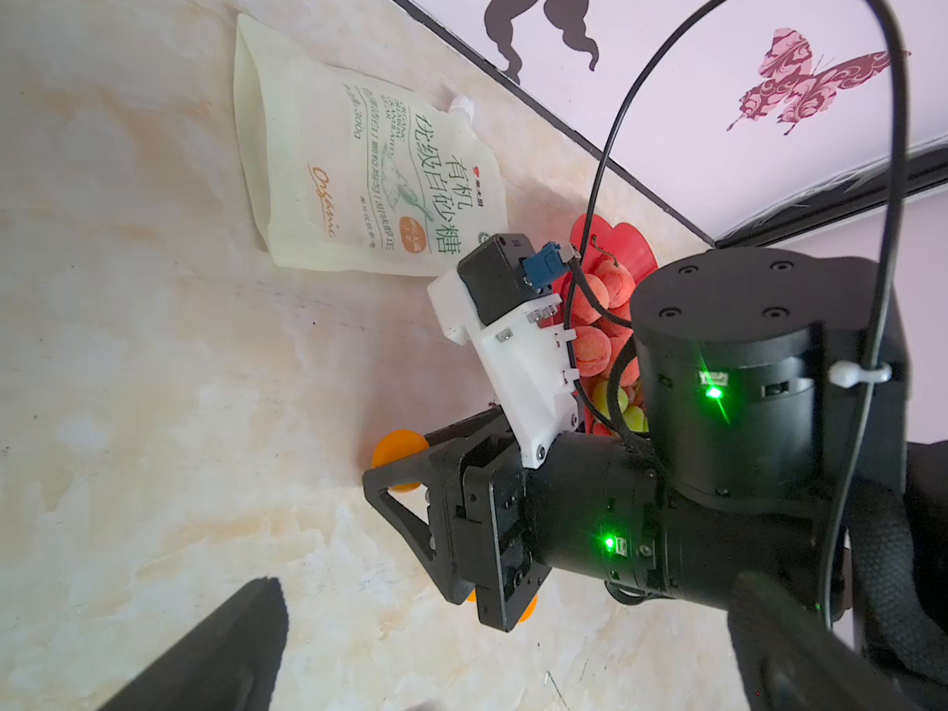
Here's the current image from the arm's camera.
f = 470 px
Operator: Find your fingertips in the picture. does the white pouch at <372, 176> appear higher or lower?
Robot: Higher.
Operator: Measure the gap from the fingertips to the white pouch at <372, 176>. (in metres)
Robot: 0.270 metres.
